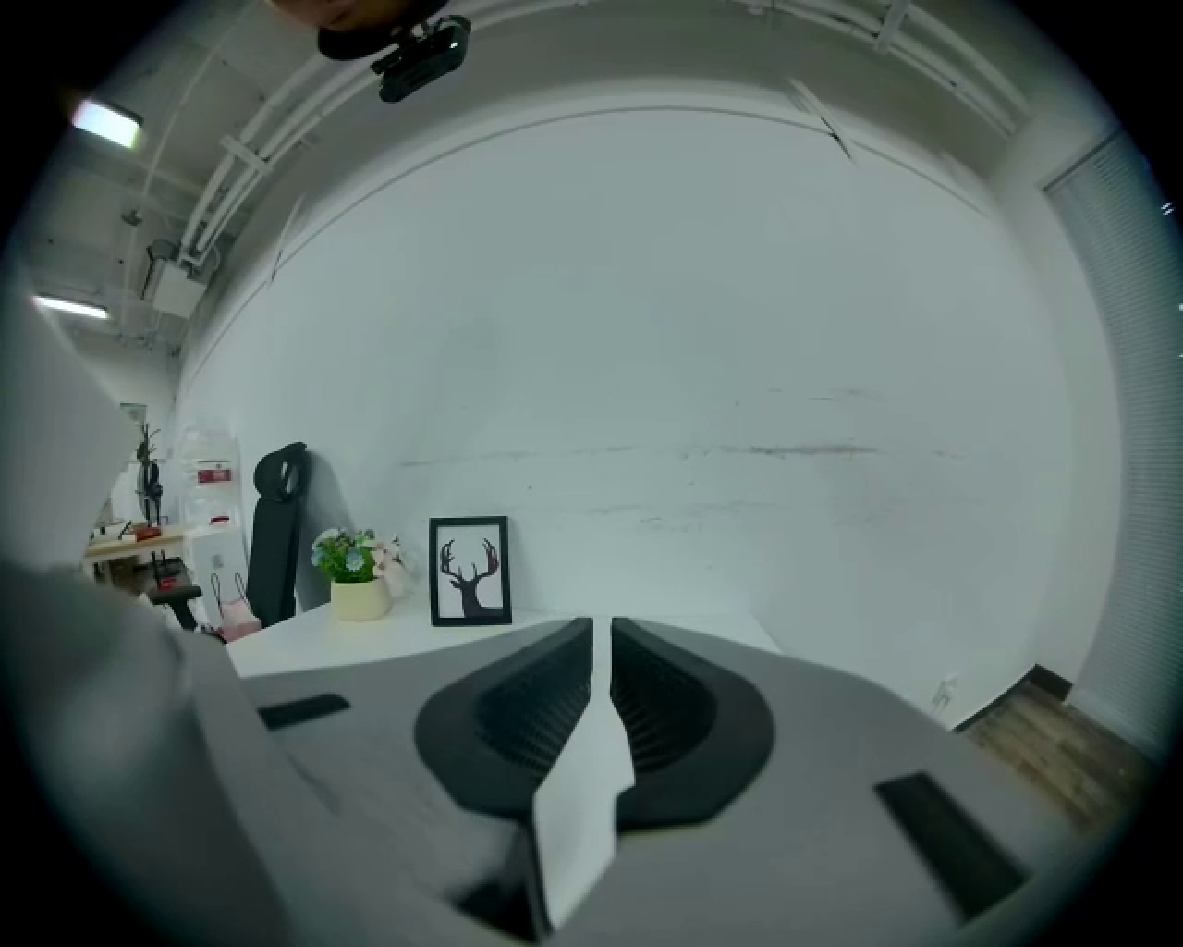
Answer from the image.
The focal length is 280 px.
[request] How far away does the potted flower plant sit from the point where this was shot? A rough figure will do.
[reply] 16 inches.
